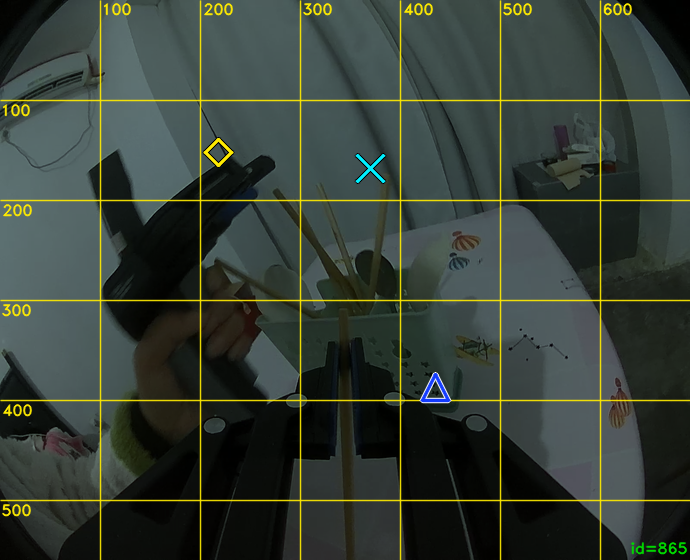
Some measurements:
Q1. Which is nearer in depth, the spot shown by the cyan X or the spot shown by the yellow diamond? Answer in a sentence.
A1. The spot shown by the cyan X is in front.

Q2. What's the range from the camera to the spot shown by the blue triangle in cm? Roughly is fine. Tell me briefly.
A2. Maybe 23 centimetres.

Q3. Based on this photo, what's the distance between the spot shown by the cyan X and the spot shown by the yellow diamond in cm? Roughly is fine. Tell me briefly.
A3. Around 86 centimetres, point to point.

